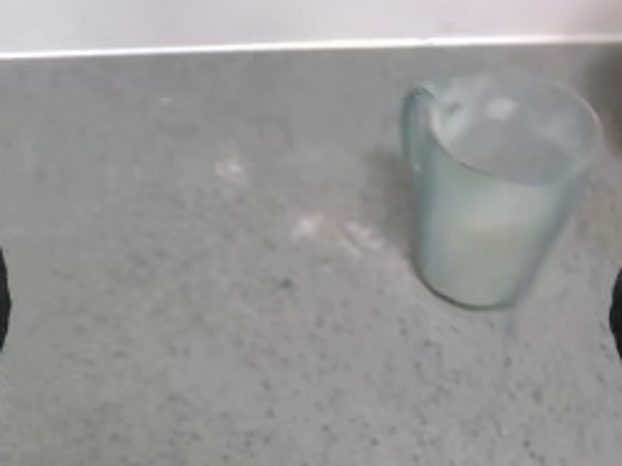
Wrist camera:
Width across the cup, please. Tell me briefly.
Best guess: 0.082 metres.
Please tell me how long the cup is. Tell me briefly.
About 0.127 metres, I think.
